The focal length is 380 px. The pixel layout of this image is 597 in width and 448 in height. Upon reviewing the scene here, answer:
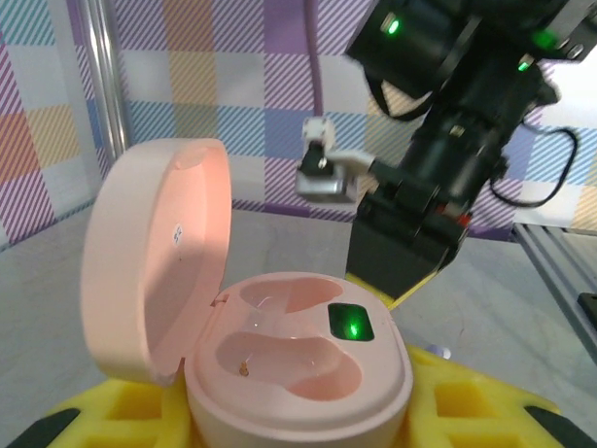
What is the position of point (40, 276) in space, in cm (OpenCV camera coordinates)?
(-31.6, 6.4, 46.1)

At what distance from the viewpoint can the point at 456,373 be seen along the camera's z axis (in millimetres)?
71

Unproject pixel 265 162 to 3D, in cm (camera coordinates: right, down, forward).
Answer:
(-6.0, -11.3, 70.7)

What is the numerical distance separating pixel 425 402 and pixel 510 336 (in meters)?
0.39

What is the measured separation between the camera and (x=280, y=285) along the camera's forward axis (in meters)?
0.10

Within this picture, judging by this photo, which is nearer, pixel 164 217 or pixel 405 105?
pixel 164 217

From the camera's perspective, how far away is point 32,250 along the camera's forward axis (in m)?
0.52

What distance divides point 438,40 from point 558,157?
1.609ft

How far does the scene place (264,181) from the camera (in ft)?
2.37

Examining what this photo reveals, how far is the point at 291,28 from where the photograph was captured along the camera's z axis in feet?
1.98

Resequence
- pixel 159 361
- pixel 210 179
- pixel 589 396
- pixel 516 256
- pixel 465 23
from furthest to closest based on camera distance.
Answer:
pixel 516 256, pixel 589 396, pixel 465 23, pixel 210 179, pixel 159 361

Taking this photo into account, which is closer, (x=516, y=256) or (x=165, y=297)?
(x=165, y=297)

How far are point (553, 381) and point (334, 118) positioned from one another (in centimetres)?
47.5

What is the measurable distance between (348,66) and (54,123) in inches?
19.04

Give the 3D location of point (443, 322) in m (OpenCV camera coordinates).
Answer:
(0.155, 0.105, 0.405)

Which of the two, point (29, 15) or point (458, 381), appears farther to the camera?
point (29, 15)

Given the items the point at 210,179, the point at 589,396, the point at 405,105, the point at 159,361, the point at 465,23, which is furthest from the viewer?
the point at 405,105

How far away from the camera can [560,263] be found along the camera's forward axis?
0.52 meters

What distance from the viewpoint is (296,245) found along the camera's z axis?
55.3 centimetres

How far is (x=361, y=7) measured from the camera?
572mm

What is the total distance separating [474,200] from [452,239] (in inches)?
1.65

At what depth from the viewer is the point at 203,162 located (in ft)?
0.28

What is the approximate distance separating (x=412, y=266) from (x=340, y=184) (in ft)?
0.26
